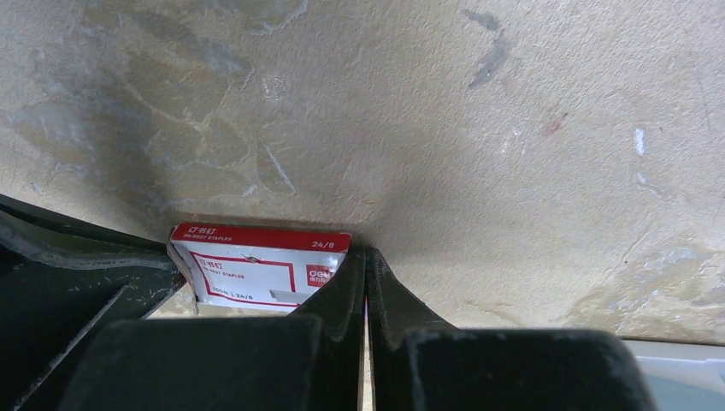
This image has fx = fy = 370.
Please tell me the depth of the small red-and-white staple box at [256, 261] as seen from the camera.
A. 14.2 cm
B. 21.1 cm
A.

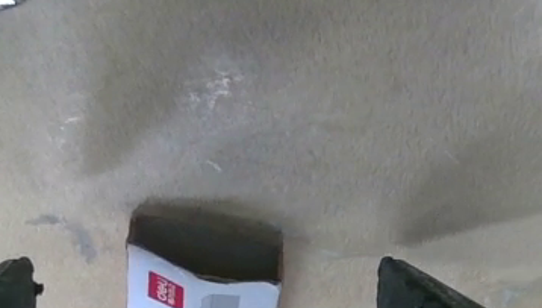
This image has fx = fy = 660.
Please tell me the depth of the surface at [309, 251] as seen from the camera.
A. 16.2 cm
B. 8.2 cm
A.

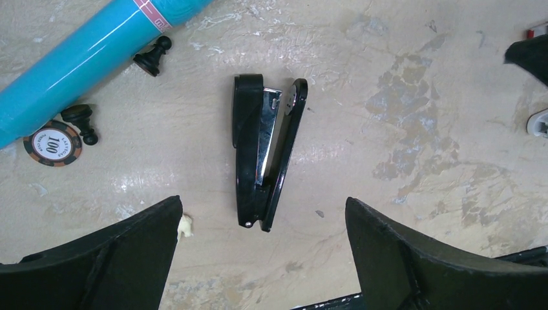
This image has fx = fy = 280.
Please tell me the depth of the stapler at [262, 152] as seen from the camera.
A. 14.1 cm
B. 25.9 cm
B.

